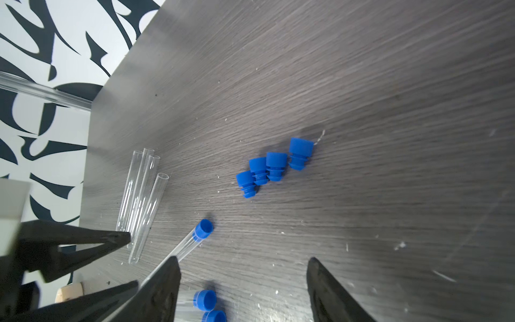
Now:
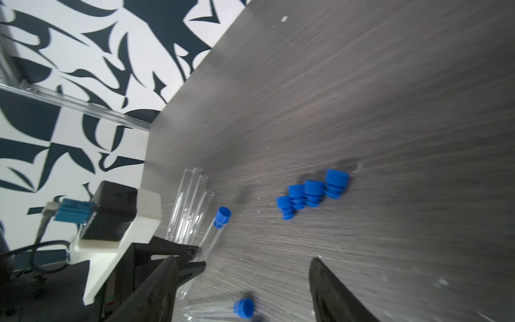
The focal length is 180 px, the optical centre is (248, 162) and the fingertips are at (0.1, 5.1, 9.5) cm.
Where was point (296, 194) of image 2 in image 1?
[258, 168]
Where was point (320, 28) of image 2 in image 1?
out of view
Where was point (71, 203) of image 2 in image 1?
out of view
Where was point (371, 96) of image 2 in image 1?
[336, 56]
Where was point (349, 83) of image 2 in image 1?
[313, 42]
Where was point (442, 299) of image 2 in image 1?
[400, 262]
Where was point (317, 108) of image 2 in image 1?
[279, 72]
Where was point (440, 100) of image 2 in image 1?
[403, 56]
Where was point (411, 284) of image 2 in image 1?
[372, 251]
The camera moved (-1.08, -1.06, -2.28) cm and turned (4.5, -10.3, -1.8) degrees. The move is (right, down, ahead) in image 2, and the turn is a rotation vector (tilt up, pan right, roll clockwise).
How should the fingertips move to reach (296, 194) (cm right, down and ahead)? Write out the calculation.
In image 1: (258, 168)
Lens distortion: small, but non-square pixels can throw off triangulation
Depth ≈ 16.4 cm
Right of the camera ≈ 4.4 cm
Down from the camera ≈ 2.7 cm
Offset = (right, down, depth) - fingertips = (4.4, 2.7, 16.4) - (0.1, 5.1, 9.5) = (4.3, -2.4, 6.9) cm
Between the fingers? no
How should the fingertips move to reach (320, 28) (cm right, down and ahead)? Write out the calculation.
In image 1: out of view, so can't triangulate
Depth ≈ 20.1 cm
Right of the camera ≈ 8.0 cm
Down from the camera ≈ -14.0 cm
Offset = (right, down, depth) - fingertips = (8.0, -14.0, 20.1) - (0.1, 5.1, 9.5) = (7.9, -19.1, 10.6) cm
Between the fingers? no
